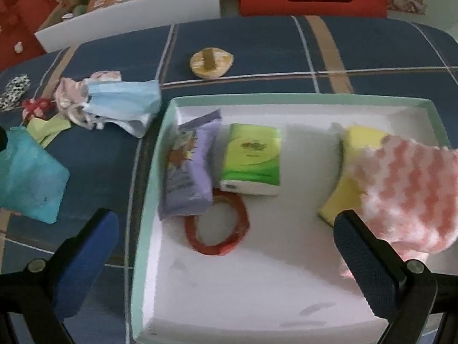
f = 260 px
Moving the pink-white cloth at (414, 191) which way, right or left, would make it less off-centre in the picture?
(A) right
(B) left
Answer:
(B)
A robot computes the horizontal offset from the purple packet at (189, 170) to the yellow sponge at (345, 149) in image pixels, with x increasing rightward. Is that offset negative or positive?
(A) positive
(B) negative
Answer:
(A)
